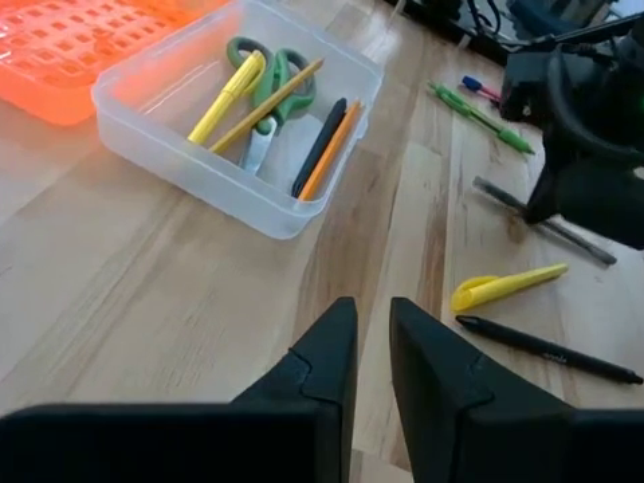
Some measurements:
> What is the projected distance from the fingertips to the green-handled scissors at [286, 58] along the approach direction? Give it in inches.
Close to 11.7in.
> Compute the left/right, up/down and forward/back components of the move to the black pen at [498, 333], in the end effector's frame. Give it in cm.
Using the gripper's own axes, the move from the fingertips to the black pen at [498, 333] is 8.9cm right, 8.8cm down and 13.8cm forward.
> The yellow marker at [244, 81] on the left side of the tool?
Yes.
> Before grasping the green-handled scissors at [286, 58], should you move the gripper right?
No.
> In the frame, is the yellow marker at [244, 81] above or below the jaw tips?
In the frame, the yellow marker at [244, 81] is above the jaw tips.
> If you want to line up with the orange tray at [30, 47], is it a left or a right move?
Should be left.
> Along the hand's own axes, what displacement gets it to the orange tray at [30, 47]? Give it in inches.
Move the gripper 7.9in left, 3.1in up and 7.6in forward.
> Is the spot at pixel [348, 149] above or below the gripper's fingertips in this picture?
In the picture, the spot at pixel [348, 149] is above the gripper's fingertips.
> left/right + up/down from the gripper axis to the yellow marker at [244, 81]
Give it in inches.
Go 3.0in left and 2.4in up.
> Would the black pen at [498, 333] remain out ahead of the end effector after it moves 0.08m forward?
Yes.
